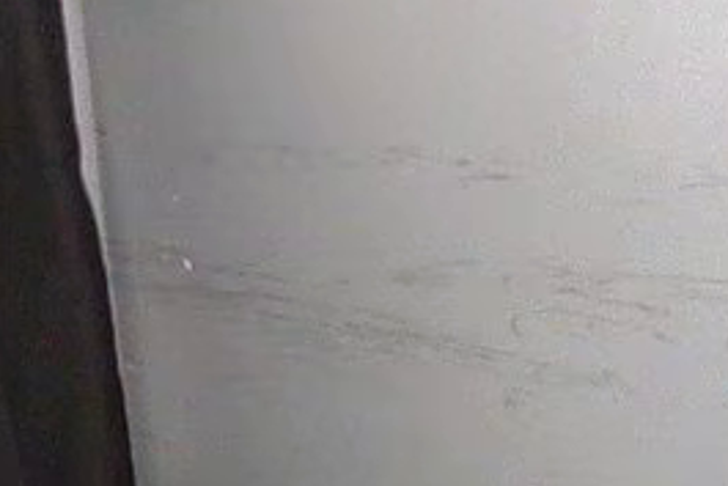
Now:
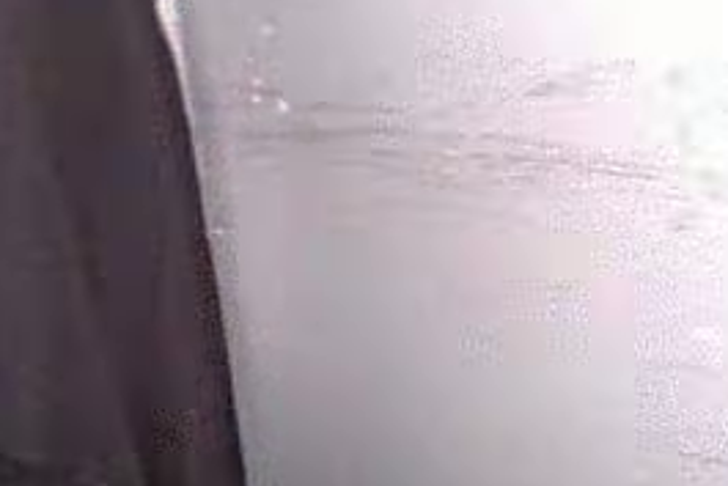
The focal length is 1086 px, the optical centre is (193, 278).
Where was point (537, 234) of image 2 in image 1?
[399, 397]
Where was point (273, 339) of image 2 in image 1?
[175, 467]
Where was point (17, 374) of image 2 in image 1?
out of view
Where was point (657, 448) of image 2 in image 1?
out of view
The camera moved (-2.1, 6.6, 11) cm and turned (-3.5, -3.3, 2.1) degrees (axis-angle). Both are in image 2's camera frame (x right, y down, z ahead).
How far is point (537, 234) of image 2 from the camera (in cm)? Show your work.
In image 1: (399, 397)
Lens distortion: small
Without the rotation = (399, 397) rotated by (3.5, 3.3, -2.1) degrees = (467, 322)
Disparity in y = 322 − 234 = 88 px
Pixels from centre = 322 − 278 = 44 px
Depth = (focal length × move down − pixels from centre × move ahead) ÷ disparity = (1086 × 6.6 − 44 × 11) ÷ 88 = (7167.6 − 484) ÷ 88 = 6683.6 ÷ 88 = 76.0 cm
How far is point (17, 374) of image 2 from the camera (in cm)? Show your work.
In image 1: out of view, so can't triangulate
Estimated depth ≈ 95.4 cm
